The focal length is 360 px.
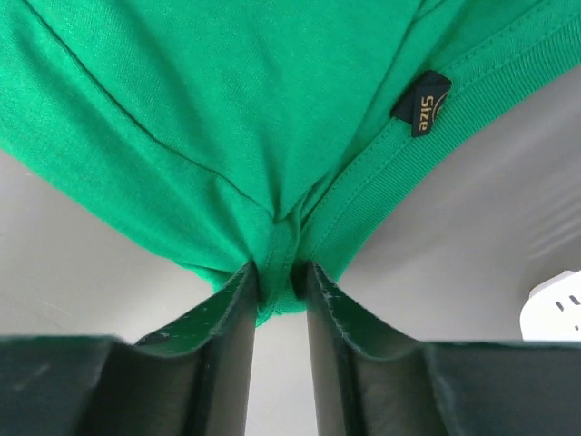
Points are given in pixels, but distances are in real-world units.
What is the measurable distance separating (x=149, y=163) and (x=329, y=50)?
0.07 metres

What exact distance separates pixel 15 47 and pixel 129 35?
3.7 centimetres

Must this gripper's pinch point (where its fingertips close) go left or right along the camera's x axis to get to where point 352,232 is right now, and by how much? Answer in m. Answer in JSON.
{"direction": "right", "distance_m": 0.028}

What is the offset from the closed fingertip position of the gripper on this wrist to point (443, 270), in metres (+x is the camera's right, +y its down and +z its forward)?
(0.069, 0.001, 0.002)

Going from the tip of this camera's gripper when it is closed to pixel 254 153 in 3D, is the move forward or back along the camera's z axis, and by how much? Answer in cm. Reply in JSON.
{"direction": "back", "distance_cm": 2.6}

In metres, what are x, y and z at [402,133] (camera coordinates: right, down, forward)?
(0.037, -0.029, 0.118)

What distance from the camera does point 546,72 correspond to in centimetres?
10.7

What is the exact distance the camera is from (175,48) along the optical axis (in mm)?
109

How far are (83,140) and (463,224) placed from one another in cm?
14.3

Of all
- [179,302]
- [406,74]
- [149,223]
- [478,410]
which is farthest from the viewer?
[179,302]

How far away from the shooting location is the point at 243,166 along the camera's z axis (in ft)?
0.41

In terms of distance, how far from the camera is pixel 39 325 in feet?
0.60

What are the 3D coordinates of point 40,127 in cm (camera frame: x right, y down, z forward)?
(-8.5, -3.2, 12.0)

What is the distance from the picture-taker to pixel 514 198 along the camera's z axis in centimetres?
13.2

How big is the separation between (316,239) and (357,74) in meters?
0.06

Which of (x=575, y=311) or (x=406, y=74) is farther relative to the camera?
(x=575, y=311)

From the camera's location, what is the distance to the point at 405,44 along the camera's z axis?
0.10m

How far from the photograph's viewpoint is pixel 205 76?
0.371 feet

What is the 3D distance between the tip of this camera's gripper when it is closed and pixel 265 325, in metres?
0.04

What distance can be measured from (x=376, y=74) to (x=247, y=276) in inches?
3.01

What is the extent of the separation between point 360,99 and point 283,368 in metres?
0.14

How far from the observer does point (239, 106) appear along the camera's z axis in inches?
4.61

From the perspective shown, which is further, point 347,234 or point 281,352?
point 281,352

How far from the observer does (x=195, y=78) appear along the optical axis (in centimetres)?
11.4

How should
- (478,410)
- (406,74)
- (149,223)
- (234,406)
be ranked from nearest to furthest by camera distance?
(478,410) → (234,406) → (406,74) → (149,223)

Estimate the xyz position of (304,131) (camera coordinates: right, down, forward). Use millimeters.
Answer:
(5, -30, 118)

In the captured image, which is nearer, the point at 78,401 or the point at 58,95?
the point at 78,401
